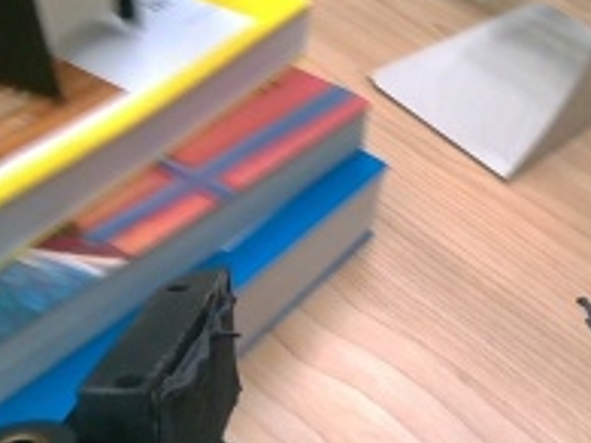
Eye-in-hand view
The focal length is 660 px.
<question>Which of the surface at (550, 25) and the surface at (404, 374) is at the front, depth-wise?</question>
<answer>surface at (404, 374)</answer>
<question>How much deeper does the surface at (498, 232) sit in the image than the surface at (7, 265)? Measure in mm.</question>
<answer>86</answer>
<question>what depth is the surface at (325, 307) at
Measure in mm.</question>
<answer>214</answer>
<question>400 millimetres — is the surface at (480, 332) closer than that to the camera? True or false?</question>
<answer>True.</answer>
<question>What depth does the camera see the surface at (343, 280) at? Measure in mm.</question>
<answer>222</answer>
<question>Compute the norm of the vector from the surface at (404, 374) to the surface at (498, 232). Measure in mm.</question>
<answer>74</answer>
